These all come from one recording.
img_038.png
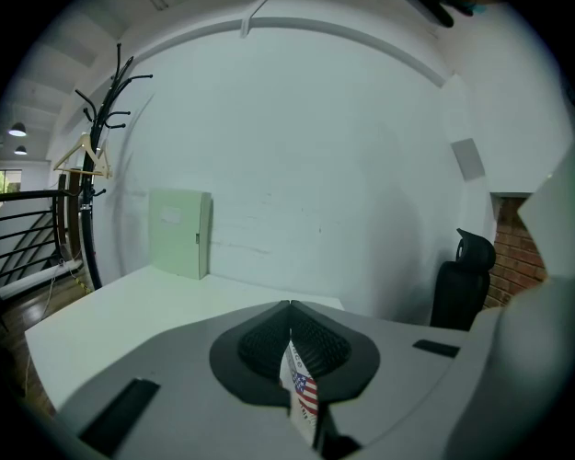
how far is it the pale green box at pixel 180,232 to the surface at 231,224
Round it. About 0.18 m
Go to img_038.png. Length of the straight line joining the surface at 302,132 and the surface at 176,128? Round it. About 0.55 m
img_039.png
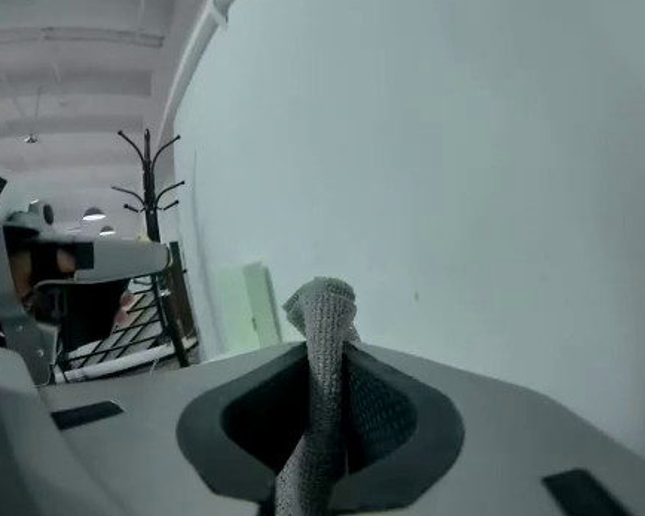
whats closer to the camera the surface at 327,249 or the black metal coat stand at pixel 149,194 The surface at 327,249
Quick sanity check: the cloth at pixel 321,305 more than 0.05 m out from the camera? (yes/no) Yes
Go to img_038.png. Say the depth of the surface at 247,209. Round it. About 0.48 m
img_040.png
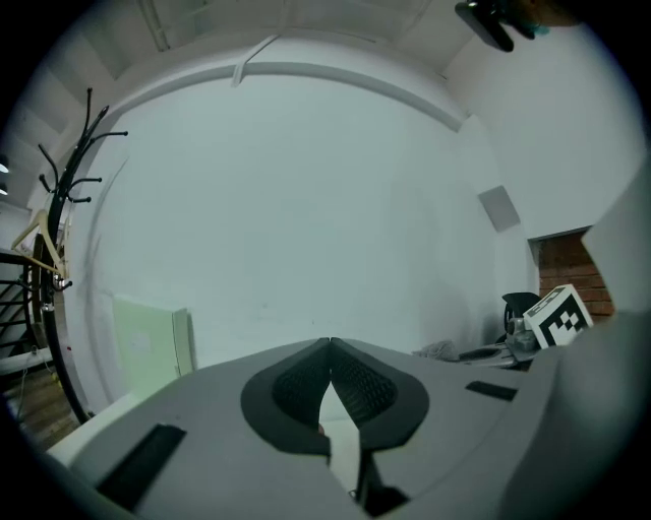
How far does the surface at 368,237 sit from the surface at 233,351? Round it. About 0.48 m
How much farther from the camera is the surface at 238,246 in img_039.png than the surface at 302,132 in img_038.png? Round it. 0.29 m
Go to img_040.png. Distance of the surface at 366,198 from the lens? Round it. About 0.44 m
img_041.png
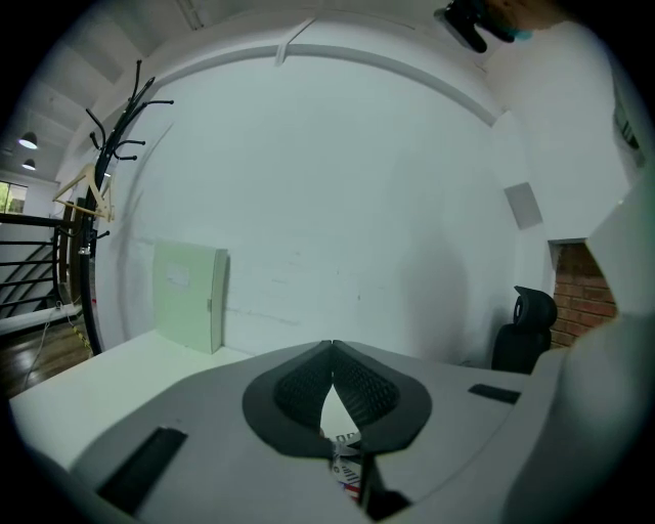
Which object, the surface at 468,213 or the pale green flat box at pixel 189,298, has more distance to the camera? The surface at 468,213
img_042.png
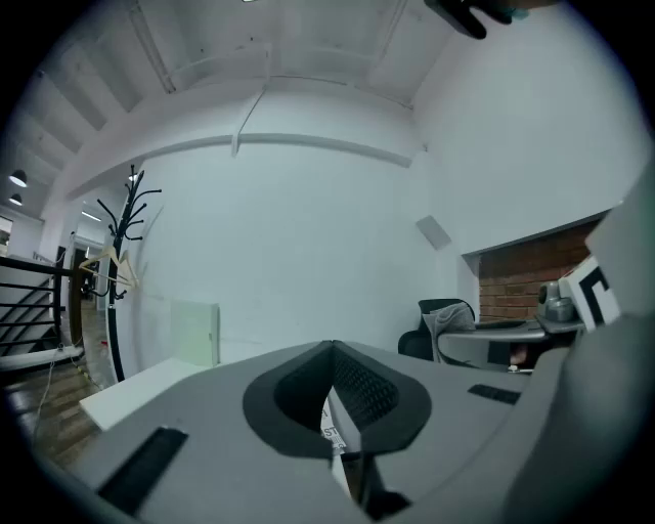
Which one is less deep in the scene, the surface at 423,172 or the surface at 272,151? The surface at 272,151
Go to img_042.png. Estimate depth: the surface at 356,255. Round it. About 0.85 m
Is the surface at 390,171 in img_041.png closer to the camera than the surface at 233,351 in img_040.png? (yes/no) No
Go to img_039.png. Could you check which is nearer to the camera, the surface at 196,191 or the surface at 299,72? The surface at 299,72
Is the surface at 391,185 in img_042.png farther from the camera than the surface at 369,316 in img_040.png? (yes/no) Yes
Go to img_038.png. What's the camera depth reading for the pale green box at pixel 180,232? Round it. About 0.42 m
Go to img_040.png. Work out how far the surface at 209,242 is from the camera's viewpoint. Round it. About 0.35 m
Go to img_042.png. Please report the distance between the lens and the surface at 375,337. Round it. About 0.79 m
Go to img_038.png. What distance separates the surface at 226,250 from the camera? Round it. About 0.50 m
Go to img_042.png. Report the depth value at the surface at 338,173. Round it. About 0.93 m
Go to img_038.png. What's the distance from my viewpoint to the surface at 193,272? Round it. About 0.45 m
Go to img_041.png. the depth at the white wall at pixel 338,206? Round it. About 0.44 m
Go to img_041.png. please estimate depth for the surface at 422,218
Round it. About 0.46 m
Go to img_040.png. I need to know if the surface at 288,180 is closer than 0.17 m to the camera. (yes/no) No
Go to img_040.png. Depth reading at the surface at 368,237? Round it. About 0.42 m
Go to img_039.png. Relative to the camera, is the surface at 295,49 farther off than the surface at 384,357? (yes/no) Yes
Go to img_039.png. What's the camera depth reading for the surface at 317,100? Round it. About 0.38 m
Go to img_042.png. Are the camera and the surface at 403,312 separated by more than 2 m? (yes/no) No
